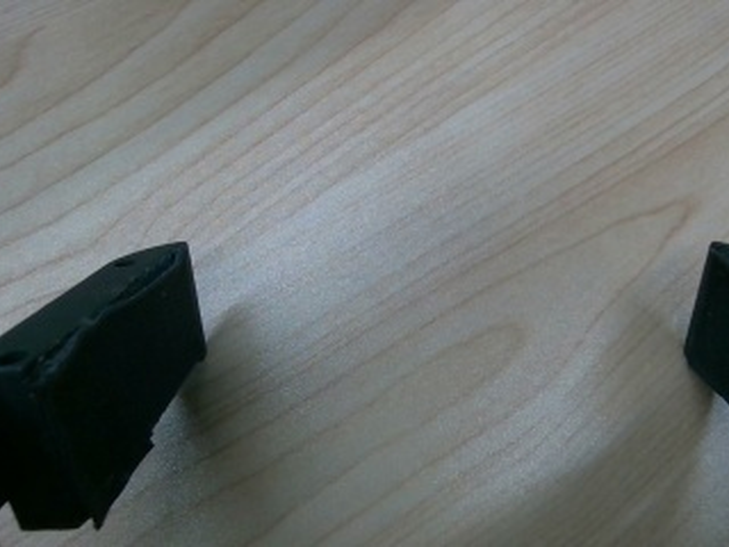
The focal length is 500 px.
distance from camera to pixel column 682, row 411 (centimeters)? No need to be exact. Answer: About 9 centimeters.
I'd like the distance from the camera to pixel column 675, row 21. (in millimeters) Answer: About 124 millimeters.
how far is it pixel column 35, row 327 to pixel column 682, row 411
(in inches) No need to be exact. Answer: About 4 inches.
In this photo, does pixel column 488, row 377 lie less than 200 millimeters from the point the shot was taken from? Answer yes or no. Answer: Yes.
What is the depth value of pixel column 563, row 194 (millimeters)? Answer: About 107 millimeters.
